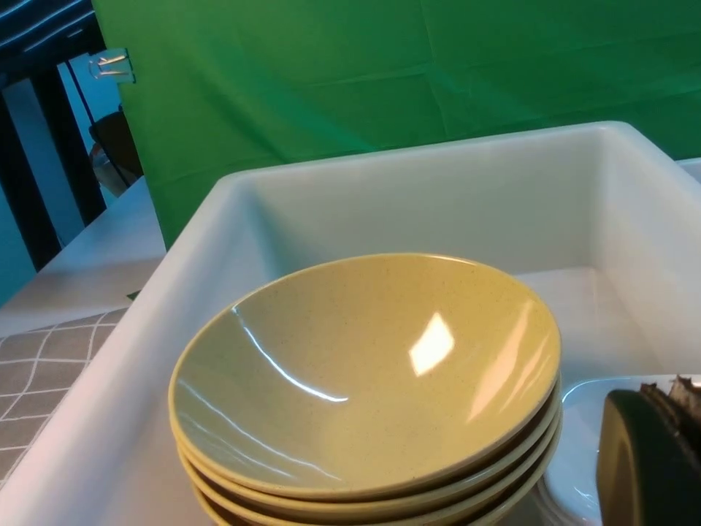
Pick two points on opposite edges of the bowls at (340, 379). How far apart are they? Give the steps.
Actual size ≈ 19.4 cm
Opposite edges: (170, 387), (559, 369)
Apparent size = sqrt((559 - 170)^2 + (387 - 369)^2) = 389 px
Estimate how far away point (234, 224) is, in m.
0.58
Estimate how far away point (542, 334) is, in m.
0.36
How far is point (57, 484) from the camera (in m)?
0.28
